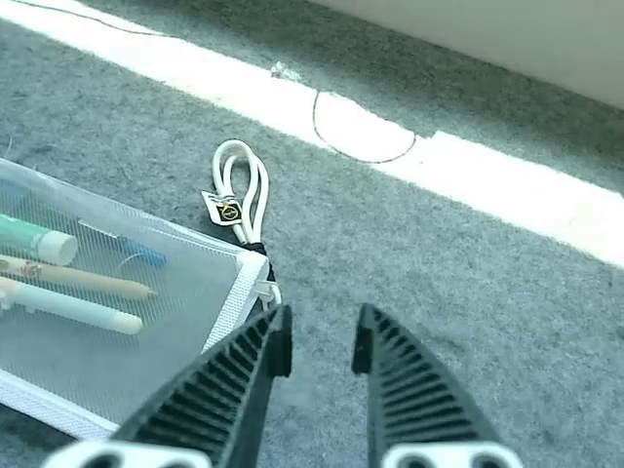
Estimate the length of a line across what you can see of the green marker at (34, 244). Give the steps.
Real size ≈ 2.0 cm
Opposite edges: (30, 258), (40, 226)
Size in the image = √((40 - 30)² + (258 - 226)²) = 34 px
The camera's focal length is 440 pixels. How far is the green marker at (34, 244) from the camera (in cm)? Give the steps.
Distance = focal length × real size / size in the image = 440 × 2.0 / 34 = 25.9 cm
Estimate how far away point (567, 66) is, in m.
0.454
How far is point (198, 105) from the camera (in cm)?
36.9
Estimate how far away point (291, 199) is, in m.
0.333
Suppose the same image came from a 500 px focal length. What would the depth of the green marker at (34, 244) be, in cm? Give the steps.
Distance = focal length × real size / size in the image = 500 × 2.0 / 34 = 29.4 cm
